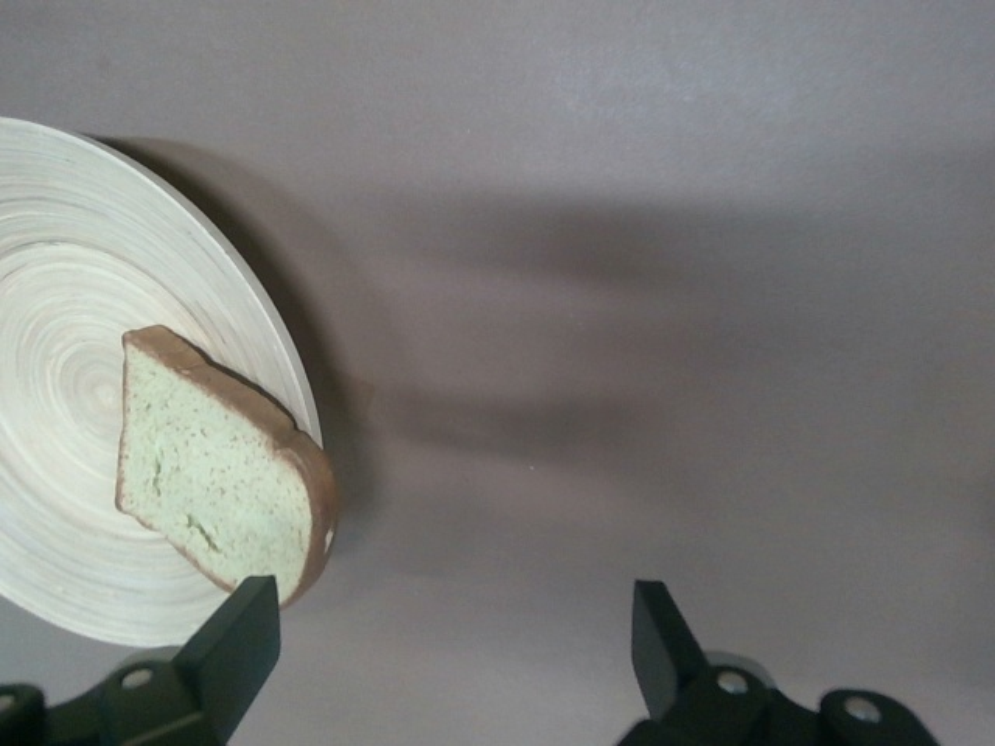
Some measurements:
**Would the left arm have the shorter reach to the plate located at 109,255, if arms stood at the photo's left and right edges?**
Yes.

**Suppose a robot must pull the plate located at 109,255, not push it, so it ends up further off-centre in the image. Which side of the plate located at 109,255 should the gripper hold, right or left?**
Left.

